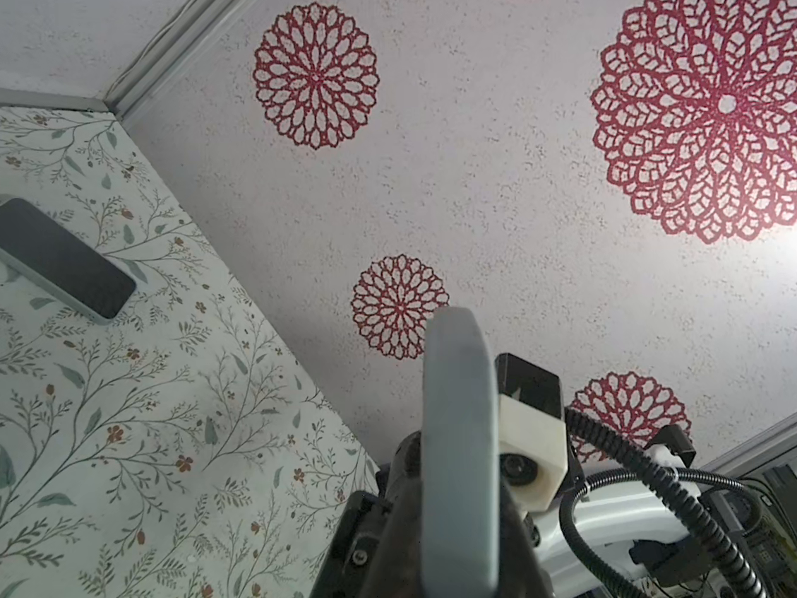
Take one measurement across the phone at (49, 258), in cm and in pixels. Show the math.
Real span: about 6.6 cm
Endpoints: (34, 282), (69, 231)
Span in pixels = sqrt((69 - 34)^2 + (282 - 231)^2) = 62 px
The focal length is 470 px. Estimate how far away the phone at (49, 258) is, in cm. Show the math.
Depth = focal length * real span / span in pixels = 470 * 6.6 / 62 = 50.0 cm
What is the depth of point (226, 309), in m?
0.687
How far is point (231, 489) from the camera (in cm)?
52.9
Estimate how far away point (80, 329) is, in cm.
48.9
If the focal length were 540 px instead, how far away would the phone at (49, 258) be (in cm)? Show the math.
Depth = focal length * real span / span in pixels = 540 * 6.6 / 62 = 57.5 cm
